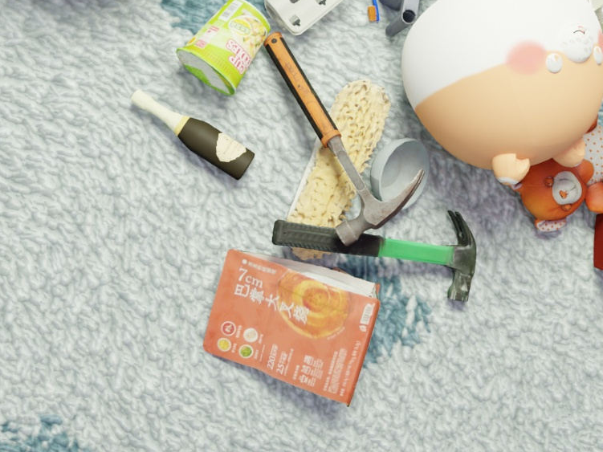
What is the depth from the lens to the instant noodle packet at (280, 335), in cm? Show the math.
Opposite edges: (214, 298), (368, 346)
True size across the line of sight: about 22.3 cm
Size in the image = sqrt((368 - 214)^2 + (346 - 298)^2) = 161 px
Focal length: about 740 px
Distance from the camera = focal length * true size / size in the image = 740 * 22.3 / 161 = 102.5 cm
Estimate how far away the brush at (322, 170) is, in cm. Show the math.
Opposite edges: (371, 81), (299, 258)
True size across the line of sight: about 27.2 cm
Size in the image = sqrt((371 - 299)^2 + (258 - 81)^2) = 191 px
Distance from the camera = focal length * true size / size in the image = 740 * 27.2 / 191 = 105.4 cm
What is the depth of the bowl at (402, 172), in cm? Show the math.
Opposite edges: (405, 138), (405, 208)
True size across the line of sight: about 10.2 cm
Size in the image = 208 - 138 = 70 px
Distance from the camera = focal length * true size / size in the image = 740 * 10.2 / 70 = 107.8 cm
